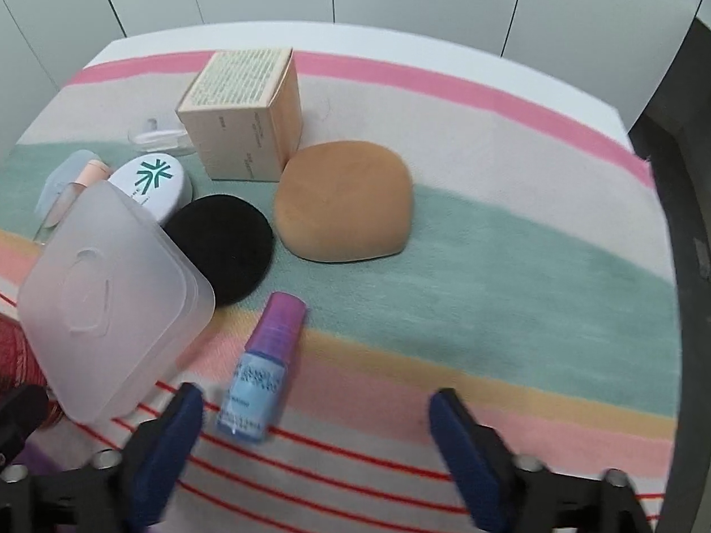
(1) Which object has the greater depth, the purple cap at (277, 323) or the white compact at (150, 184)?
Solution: The white compact.
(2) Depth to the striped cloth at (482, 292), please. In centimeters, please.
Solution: 13.8 centimeters.
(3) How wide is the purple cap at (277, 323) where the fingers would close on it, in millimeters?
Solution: 15 millimeters.
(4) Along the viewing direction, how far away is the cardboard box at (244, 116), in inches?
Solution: 4.9 inches.
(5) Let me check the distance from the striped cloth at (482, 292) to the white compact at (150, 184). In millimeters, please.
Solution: 164 millimeters.
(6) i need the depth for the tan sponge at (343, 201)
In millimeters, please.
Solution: 143 millimeters.
